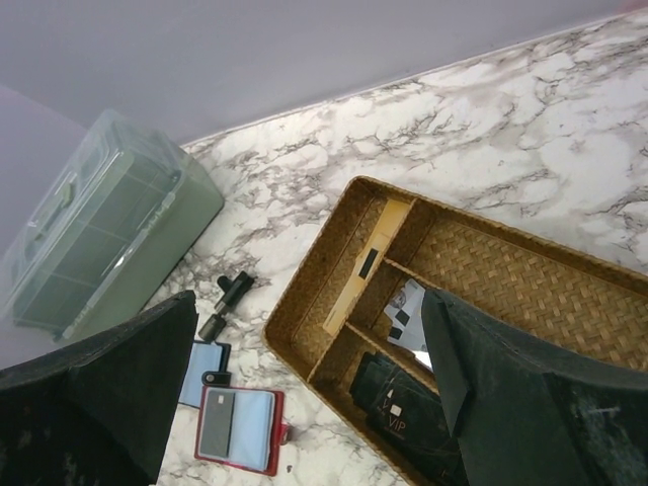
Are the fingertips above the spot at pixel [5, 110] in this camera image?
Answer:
no
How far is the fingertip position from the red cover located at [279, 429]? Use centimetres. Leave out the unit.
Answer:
43.7
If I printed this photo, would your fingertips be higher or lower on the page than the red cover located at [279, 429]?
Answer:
higher
